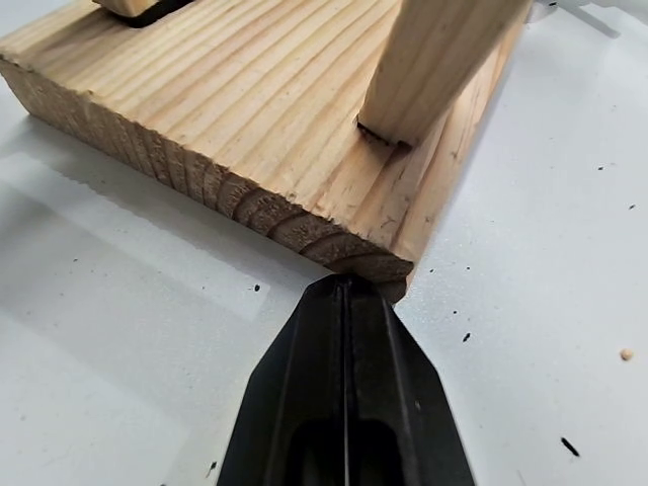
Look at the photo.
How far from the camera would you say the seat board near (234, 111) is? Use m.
Roughly 0.094 meters.

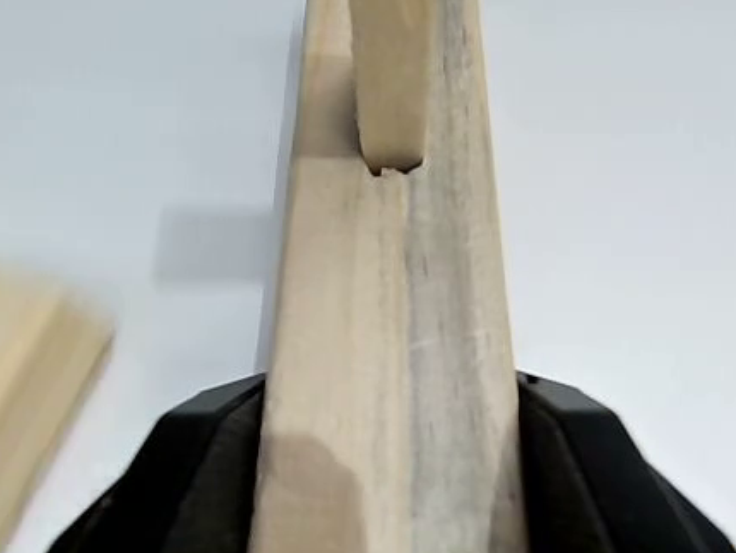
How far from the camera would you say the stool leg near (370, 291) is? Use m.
Roughly 0.095 meters.

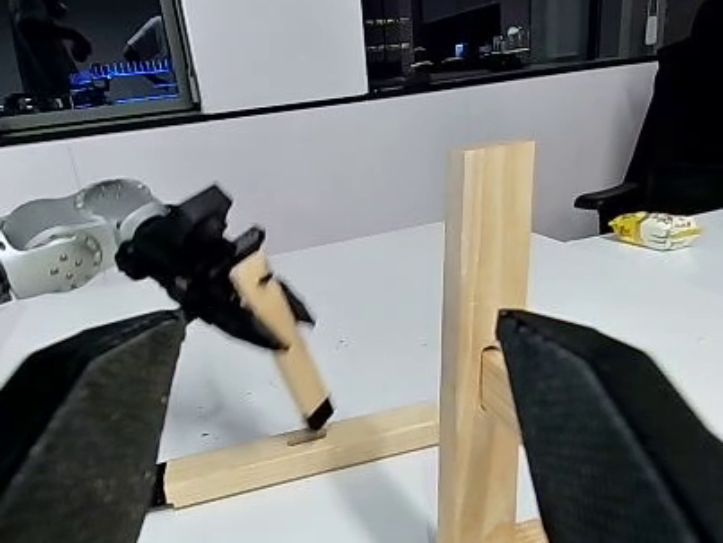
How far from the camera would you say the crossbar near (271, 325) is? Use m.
Roughly 0.368 meters.

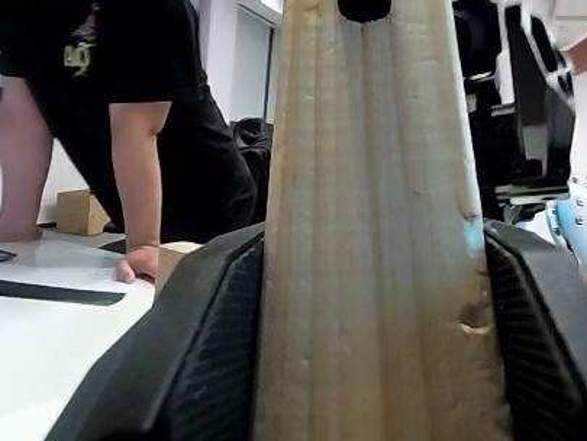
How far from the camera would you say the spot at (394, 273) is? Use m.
Roughly 0.077 meters.

